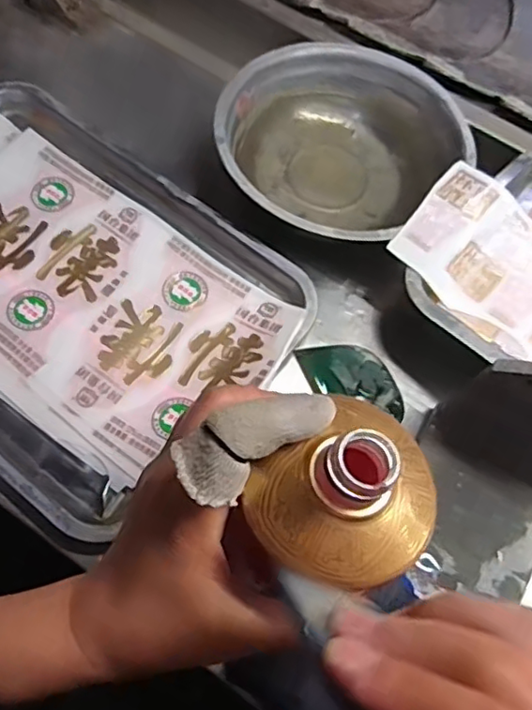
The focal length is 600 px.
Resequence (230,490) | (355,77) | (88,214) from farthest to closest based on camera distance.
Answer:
(355,77)
(88,214)
(230,490)

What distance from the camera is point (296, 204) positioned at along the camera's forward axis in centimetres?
52.8

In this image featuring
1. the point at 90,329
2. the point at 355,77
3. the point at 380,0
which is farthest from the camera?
the point at 380,0

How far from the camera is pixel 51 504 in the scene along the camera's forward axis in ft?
1.187

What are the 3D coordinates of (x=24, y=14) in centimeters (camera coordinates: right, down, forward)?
(-24.4, -34.0, 58.6)

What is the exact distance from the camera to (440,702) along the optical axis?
0.155 metres

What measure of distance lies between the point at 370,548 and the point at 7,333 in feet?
1.019

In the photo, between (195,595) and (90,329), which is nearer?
(195,595)

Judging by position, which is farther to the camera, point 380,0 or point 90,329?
point 380,0

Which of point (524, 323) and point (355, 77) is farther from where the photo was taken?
point (355, 77)

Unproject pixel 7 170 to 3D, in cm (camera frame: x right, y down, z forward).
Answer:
(-21.8, -15.4, 48.3)

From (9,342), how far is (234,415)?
26.1cm

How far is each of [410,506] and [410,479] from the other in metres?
0.010

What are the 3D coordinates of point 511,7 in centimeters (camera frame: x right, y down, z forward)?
(23.5, -34.1, 64.6)

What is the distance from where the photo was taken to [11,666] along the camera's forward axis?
25.3 centimetres

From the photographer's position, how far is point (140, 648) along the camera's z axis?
247 millimetres

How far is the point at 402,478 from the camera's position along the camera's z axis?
24.3 cm

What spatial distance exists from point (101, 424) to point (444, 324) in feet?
0.813

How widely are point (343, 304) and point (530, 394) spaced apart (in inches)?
6.34

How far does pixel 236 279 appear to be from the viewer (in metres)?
0.478

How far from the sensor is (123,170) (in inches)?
19.56

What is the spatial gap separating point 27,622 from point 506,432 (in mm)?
302

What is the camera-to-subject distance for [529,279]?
1.569 feet
